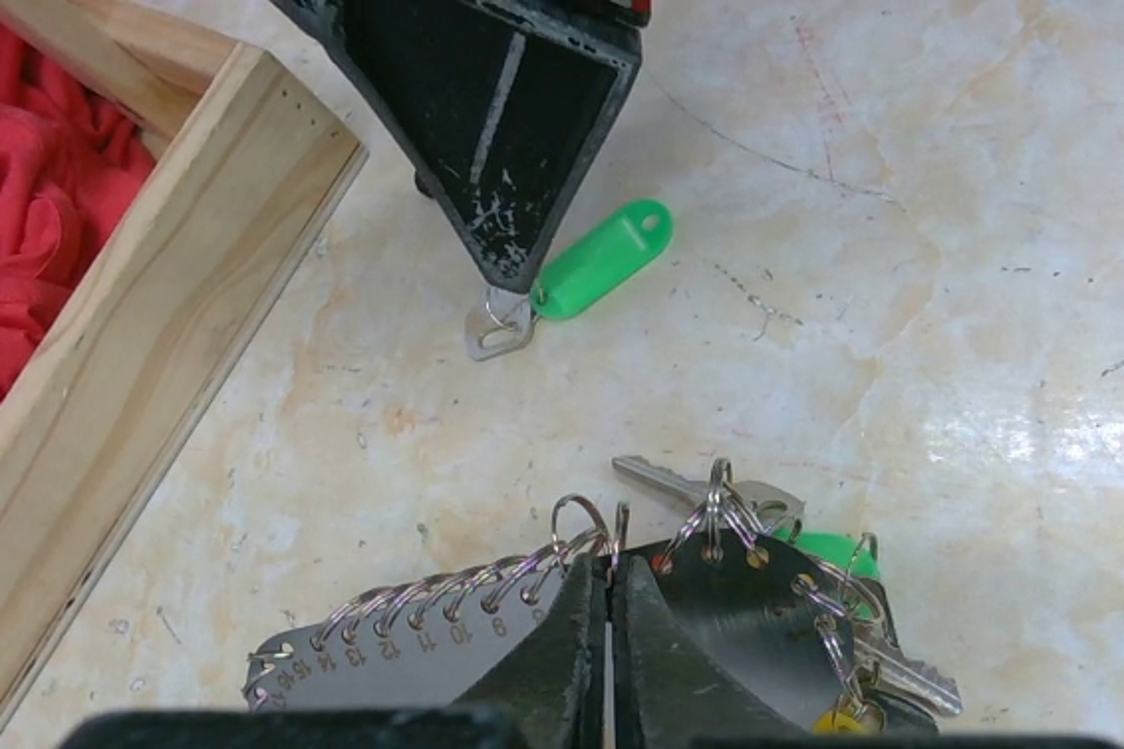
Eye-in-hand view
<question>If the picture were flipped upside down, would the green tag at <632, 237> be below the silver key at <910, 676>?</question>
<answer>yes</answer>
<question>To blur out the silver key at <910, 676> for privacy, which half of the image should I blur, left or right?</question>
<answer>right</answer>
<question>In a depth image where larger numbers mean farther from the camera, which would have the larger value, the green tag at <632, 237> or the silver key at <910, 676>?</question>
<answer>the green tag</answer>
